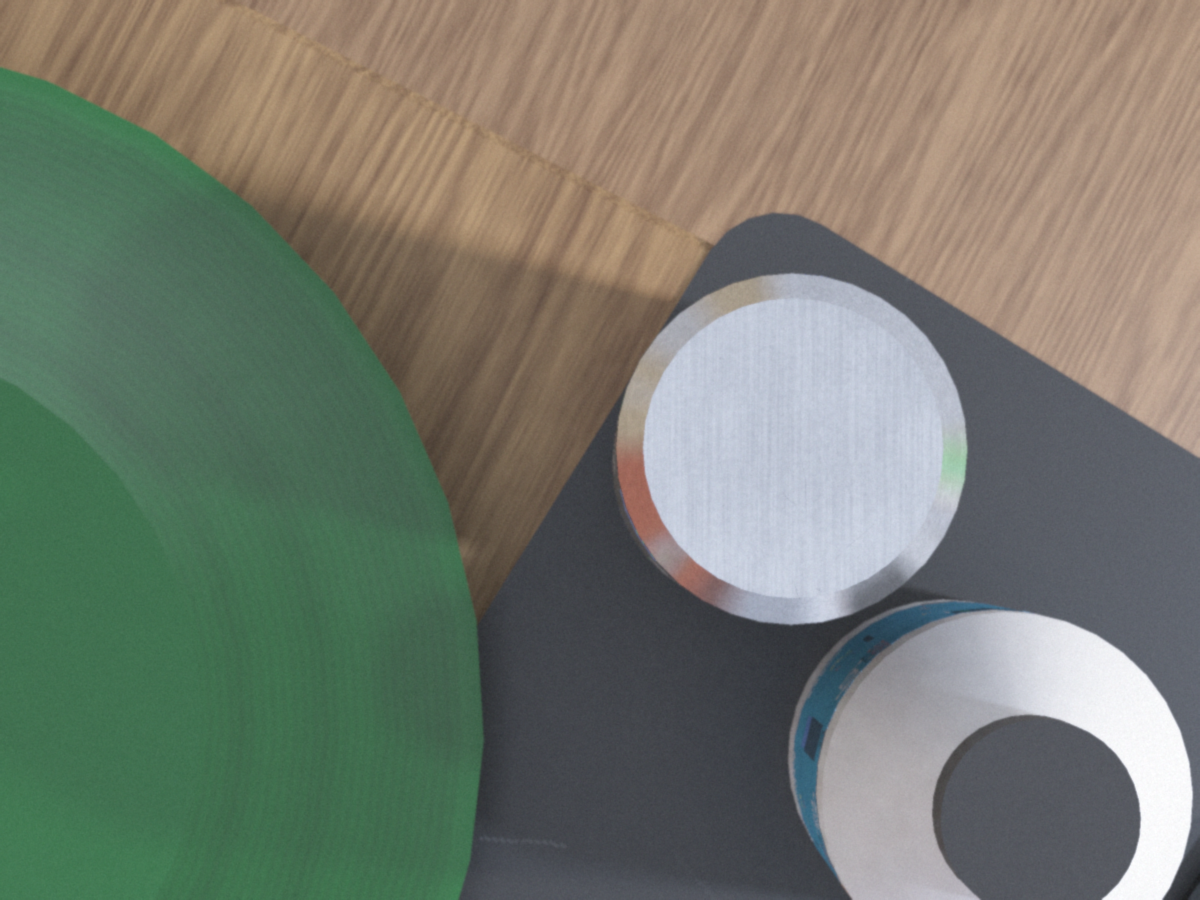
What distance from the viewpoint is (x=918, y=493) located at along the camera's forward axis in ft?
1.599

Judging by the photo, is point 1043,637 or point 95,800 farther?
point 95,800

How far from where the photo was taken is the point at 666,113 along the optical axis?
4.051 feet

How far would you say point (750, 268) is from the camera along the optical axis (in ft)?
2.043

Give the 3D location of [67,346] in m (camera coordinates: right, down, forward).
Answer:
(-0.101, -0.020, 0.615)

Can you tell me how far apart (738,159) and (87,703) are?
0.654 meters

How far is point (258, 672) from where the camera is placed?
0.614 meters

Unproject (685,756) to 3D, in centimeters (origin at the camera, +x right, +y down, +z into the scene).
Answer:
(1.6, 5.8, 62.0)

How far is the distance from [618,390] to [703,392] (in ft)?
0.445

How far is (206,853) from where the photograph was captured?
61.5cm

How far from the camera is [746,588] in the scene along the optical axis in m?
0.487

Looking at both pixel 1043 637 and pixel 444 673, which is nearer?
pixel 1043 637

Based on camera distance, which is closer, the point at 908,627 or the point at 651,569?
the point at 908,627

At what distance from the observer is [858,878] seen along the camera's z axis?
523 mm

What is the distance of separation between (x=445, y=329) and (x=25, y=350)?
80 millimetres

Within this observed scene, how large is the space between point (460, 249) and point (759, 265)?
0.057 metres

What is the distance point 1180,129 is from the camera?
4.051 feet
